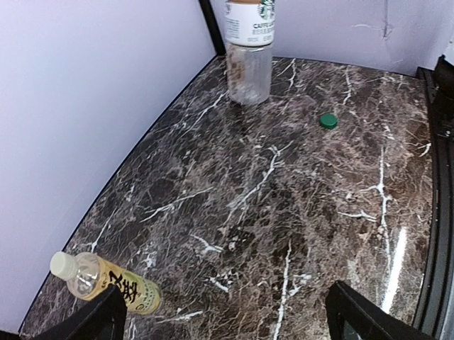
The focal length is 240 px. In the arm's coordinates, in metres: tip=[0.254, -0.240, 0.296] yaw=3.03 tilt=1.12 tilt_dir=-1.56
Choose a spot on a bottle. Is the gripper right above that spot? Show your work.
Bottle: pixel (87, 273)
Where the gripper would land: (273, 324)
Gap right in the picture ≈ -0.196 m
Gap up in the picture ≈ 0.042 m
Picture right, in the arm's axes = (cos(yaw), sin(yaw)) = (cos(3.03), sin(3.03)) = (-0.994, 0.111)
Picture up, in the arm's axes = (-sin(yaw), cos(yaw)) = (-0.111, -0.994)
Move = gap right × picture right + gap up × picture up = -0.196 × (-0.994, 0.111) + 0.042 × (-0.111, -0.994) = (0.190, -0.064) m
New position = tip + move = (0.254, -0.240) + (0.190, -0.064) = (0.444, -0.304) m
Length of the move = √(0.190² + (-0.064)²) = 0.200 m
Lined up (within 0.02 m)? 0.200 ≥ 0.02, so no
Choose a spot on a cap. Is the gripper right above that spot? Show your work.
Cap: pixel (64, 263)
Where the gripper would land: (273, 324)
Gap right in the picture ≈ -0.203 m
Gap up in the picture ≈ 0.042 m
Picture right, in the arm's axes = (cos(yaw), sin(yaw)) = (cos(3.03), sin(3.03)) = (-0.994, 0.111)
Picture up, in the arm's axes = (-sin(yaw), cos(yaw)) = (-0.111, -0.994)
Move = gap right × picture right + gap up × picture up = -0.203 × (-0.994, 0.111) + 0.042 × (-0.111, -0.994) = (0.197, -0.064) m
New position = tip + move = (0.254, -0.240) + (0.197, -0.064) = (0.451, -0.304) m
Length of the move = √(0.197² + (-0.064)²) = 0.207 m
Lined up (within 0.02 m)? 0.207 ≥ 0.02, so no
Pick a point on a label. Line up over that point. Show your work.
Label: pixel (250, 21)
Where the gripper would land: (273, 324)
Gap right in the picture ≈ 0.036 m, ignoring height (the point only appears left of the landing spot because of the viewpoint)
Gap up in the picture ≈ 0.226 m
Picture right, in the arm's axes = (cos(yaw), sin(yaw)) = (cos(3.03), sin(3.03)) = (-0.994, 0.111)
Picture up, in the arm's axes = (-sin(yaw), cos(yaw)) = (-0.111, -0.994)
Move = gap right × picture right + gap up × picture up = 0.036 × (-0.994, 0.111) + 0.226 × (-0.111, -0.994) = (-0.061, -0.221) m
New position = tip + move = (0.254, -0.240) + (-0.061, -0.221) = (0.193, -0.461) m
Length of the move = √((-0.061)² + (-0.221)²) = 0.229 m
Lined up to begin with (within 0.02 m)? 0.229 ≥ 0.02, so no
